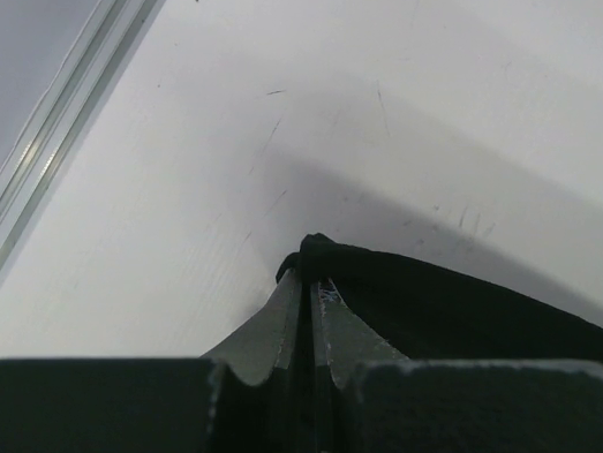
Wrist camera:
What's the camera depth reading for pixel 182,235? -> 32.2 cm
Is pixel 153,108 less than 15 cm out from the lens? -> no
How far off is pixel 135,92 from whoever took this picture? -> 32.9 cm
